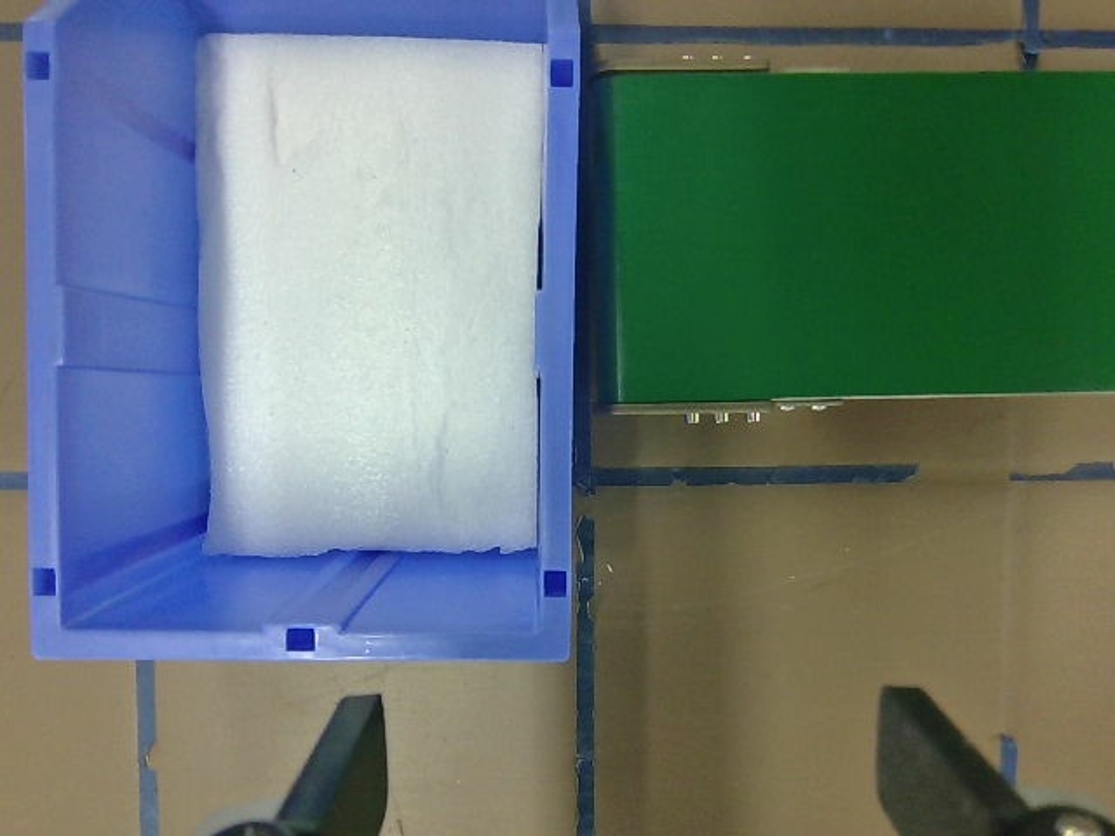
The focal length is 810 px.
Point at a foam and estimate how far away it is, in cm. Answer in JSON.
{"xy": [370, 166], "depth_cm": 40.2}
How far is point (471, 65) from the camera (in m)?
0.403
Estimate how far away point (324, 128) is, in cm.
40.2
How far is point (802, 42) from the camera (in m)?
0.435
